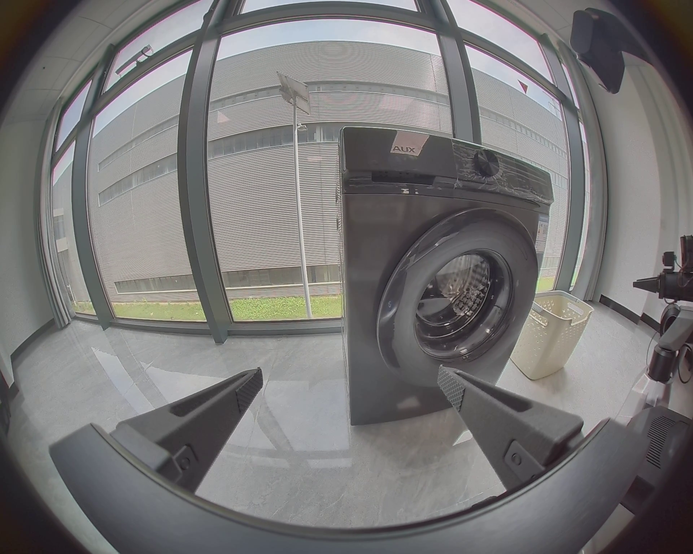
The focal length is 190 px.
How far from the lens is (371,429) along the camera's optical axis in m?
0.54

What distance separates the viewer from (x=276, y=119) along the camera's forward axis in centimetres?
75.3

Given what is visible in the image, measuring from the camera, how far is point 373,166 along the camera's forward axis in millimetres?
284

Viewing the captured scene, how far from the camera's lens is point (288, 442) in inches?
19.23

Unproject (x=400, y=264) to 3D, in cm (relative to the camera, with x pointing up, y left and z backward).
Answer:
(2.3, -10.6, -35.4)

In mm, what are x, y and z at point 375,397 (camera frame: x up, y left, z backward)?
(-352, -89, -487)

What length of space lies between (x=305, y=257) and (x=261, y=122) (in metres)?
0.78

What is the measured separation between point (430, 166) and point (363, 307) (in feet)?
0.99

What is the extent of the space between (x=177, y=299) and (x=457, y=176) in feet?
5.29

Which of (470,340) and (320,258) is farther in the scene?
(320,258)

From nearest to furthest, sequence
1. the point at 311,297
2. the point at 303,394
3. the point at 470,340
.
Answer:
the point at 470,340 → the point at 303,394 → the point at 311,297

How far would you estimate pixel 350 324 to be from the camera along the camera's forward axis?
0.39m

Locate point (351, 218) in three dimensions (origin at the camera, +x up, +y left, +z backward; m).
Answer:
(0.102, -0.011, -0.320)

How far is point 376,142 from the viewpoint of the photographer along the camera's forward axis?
0.908 feet

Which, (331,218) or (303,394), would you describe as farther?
(331,218)

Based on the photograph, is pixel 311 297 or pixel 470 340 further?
pixel 311 297

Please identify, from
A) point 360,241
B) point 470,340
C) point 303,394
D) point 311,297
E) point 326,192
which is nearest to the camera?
point 360,241

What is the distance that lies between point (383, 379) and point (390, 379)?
0.070 feet

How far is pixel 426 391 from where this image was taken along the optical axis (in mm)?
506

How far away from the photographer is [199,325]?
3.474ft

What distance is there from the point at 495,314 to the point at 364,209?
474 mm

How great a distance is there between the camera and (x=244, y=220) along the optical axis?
925mm

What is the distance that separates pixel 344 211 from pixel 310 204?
0.69 meters
